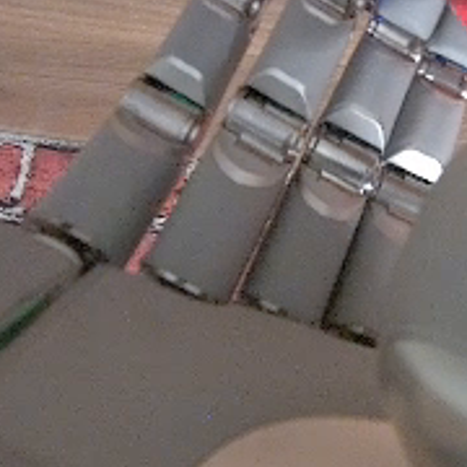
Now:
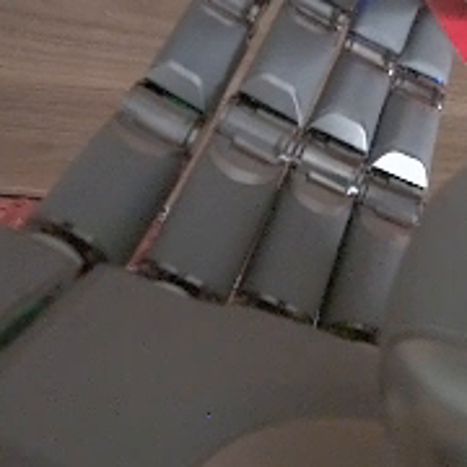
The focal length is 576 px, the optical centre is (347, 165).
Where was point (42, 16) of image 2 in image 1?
out of view
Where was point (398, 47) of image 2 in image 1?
moved
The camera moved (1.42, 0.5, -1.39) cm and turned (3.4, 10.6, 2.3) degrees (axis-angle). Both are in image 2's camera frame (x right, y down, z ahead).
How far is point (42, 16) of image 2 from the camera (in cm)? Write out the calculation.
In image 1: out of view, so can't triangulate
Depth ≈ 30.8 cm
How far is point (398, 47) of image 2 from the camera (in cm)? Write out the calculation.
In image 1: it moved, so can't triangulate
Depth ≈ 12.5 cm
